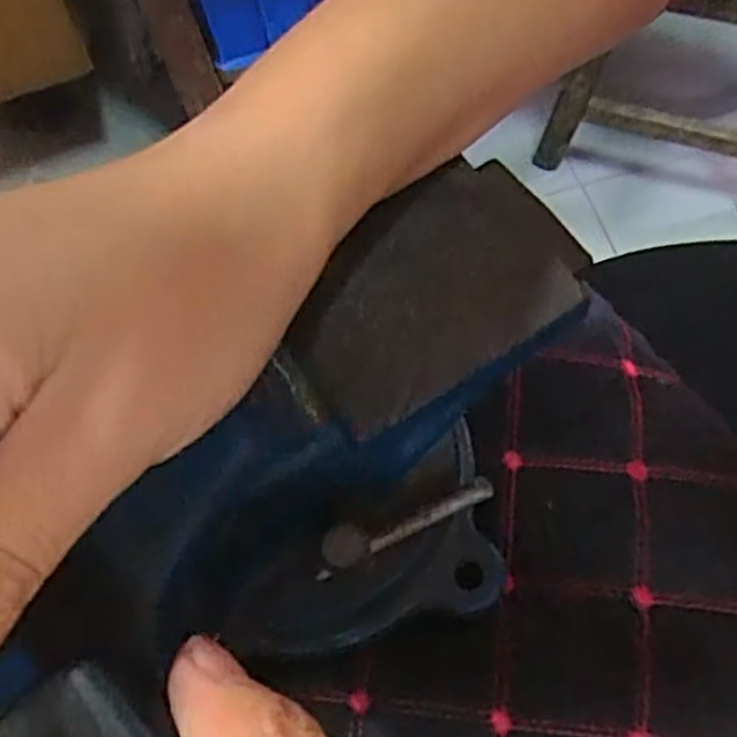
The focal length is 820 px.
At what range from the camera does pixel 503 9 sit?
190 millimetres

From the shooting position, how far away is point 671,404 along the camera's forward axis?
0.950 ft

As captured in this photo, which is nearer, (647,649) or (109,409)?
(109,409)

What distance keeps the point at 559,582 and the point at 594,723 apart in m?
0.041

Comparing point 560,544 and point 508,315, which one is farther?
point 560,544

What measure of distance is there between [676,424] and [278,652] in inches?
6.04

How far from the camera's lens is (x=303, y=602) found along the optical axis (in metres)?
0.258

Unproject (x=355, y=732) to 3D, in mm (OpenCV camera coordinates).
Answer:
(-4, 107, 247)

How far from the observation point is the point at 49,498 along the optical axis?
0.126m

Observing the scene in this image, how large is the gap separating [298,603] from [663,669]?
112mm

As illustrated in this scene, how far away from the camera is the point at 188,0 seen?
696 mm

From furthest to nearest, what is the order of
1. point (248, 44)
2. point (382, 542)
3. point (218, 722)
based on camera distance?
point (248, 44)
point (382, 542)
point (218, 722)

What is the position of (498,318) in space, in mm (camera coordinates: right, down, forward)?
(31, -12, 194)

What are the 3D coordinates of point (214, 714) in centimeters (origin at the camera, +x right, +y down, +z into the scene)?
(-2.3, 5.2, 12.7)

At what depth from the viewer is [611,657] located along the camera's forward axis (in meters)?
0.253

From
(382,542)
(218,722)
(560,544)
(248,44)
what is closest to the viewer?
(218,722)

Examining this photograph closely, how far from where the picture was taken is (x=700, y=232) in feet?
2.800

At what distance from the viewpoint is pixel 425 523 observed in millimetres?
240

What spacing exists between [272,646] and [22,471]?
0.488 ft

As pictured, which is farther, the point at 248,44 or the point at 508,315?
the point at 248,44

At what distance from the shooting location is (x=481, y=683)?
253 millimetres

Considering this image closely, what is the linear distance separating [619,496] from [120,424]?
0.191 metres

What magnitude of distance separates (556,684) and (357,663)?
0.061 m
